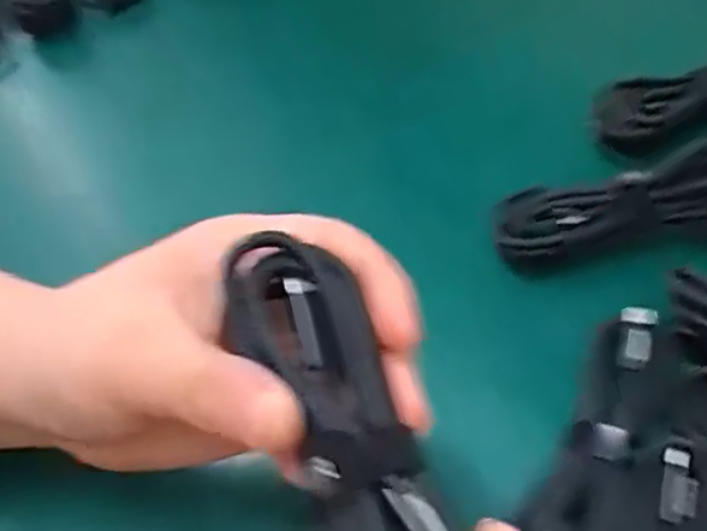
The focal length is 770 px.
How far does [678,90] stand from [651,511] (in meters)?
0.20

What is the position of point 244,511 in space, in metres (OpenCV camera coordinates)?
(-0.040, 0.092, 0.294)

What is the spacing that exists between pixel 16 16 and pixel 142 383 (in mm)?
336

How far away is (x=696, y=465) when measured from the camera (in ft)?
0.79

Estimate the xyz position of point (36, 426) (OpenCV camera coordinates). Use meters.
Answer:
(-0.087, 0.045, 0.223)

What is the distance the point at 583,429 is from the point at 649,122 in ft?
0.51

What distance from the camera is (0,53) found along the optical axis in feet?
1.46

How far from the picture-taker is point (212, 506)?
0.974 feet

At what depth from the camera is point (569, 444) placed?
26.3 cm

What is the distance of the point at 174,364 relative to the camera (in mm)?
185

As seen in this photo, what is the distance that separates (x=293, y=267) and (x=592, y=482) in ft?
0.44

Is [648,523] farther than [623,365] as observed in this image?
No

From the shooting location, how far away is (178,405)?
18.0cm

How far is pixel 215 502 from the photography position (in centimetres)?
29.7

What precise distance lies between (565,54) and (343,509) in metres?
0.52

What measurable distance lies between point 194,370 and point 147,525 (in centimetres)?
14.1

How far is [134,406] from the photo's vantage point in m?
0.19

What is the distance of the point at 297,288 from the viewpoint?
190 mm

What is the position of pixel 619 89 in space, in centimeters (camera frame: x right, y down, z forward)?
(12.1, -8.0, 33.6)
